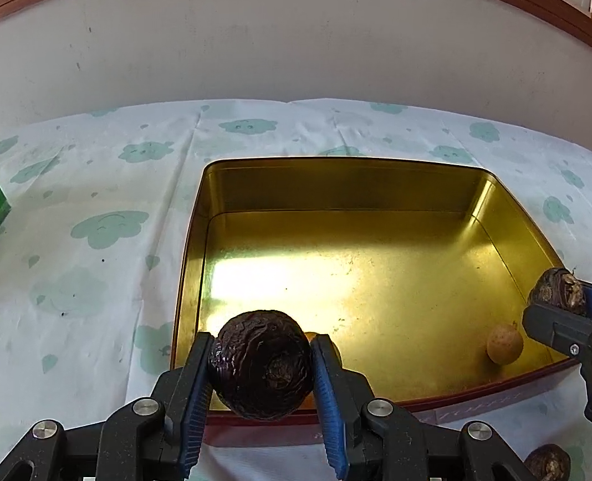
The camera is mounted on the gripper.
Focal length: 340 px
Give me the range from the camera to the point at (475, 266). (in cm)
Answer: 24.3 cm.
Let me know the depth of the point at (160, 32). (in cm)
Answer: 46.9 cm.
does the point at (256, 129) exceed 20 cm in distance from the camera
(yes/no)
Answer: Yes.
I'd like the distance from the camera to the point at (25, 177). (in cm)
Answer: 30.4 cm.
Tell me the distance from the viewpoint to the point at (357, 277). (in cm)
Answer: 22.9 cm.
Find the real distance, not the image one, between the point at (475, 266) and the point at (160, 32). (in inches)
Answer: 22.4 in.
